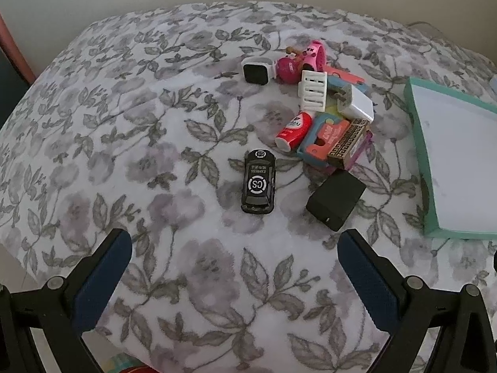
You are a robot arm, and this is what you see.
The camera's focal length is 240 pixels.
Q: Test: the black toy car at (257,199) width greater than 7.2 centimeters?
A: No.
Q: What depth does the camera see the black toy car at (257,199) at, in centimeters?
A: 23.2 centimeters.
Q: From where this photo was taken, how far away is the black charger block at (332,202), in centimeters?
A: 21.3 centimeters.
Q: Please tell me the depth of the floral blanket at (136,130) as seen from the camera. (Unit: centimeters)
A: 33.3 centimeters.
